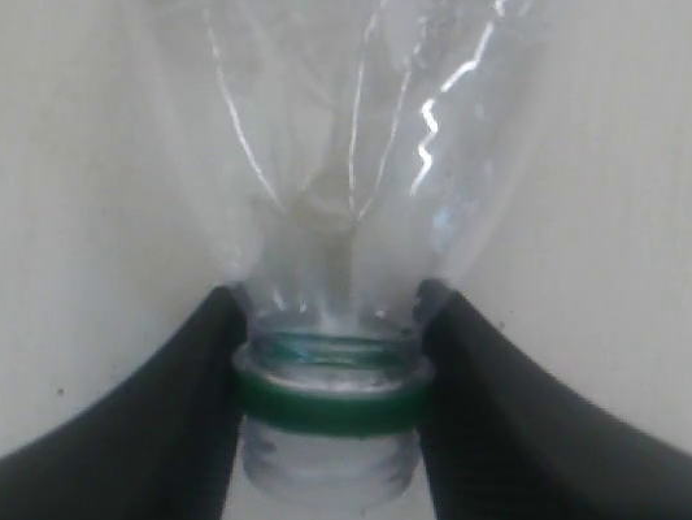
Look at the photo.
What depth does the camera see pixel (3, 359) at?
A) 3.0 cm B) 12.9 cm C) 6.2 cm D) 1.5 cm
B) 12.9 cm
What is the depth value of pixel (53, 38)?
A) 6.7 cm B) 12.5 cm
B) 12.5 cm
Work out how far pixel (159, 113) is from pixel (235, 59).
1.9 cm
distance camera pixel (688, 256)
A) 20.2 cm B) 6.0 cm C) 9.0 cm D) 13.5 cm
D) 13.5 cm
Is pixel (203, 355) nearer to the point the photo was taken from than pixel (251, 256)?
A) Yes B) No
A) Yes
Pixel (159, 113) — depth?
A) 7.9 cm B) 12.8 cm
B) 12.8 cm
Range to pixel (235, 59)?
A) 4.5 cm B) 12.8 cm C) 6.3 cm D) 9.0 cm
B) 12.8 cm
